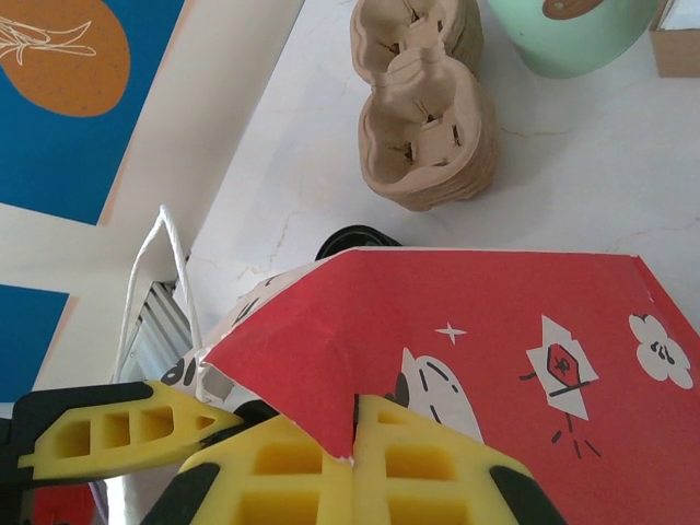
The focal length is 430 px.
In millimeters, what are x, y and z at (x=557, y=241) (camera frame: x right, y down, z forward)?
(165, -17, 338)

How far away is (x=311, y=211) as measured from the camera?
53.8 cm

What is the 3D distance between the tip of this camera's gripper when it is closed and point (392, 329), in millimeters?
38

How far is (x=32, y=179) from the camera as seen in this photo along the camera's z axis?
59.7 centimetres

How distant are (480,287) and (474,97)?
0.198 meters

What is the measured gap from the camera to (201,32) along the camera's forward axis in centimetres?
65.5

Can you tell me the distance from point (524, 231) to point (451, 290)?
0.754ft

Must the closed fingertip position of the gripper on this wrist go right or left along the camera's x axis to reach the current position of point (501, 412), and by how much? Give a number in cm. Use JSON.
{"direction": "right", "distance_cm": 4.9}

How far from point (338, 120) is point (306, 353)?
19.42 inches

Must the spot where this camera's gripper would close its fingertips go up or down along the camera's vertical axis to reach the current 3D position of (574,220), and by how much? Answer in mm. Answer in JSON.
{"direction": "up", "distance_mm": 66}

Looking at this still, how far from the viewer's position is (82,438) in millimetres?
135

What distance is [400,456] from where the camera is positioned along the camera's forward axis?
7.2cm

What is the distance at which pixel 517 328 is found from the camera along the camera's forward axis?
166 mm

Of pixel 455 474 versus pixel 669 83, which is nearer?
pixel 455 474

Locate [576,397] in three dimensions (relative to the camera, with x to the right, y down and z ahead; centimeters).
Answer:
(8.9, 5.2, 16.5)

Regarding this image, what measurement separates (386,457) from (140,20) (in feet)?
2.334

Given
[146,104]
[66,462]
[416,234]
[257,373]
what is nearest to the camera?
[257,373]

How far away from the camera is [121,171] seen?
666 mm

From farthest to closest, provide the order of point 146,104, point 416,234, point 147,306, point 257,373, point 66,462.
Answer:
1. point 147,306
2. point 146,104
3. point 416,234
4. point 66,462
5. point 257,373

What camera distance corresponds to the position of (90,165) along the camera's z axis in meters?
0.635

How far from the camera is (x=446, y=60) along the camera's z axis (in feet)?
1.088

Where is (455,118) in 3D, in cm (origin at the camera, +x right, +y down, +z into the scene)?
(8.9, -11.9, 35.5)

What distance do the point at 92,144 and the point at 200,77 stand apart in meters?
0.195

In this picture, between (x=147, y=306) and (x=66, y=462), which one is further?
(x=147, y=306)

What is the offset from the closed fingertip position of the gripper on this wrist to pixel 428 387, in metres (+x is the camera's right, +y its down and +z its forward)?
(0.023, 0.004, 0.034)
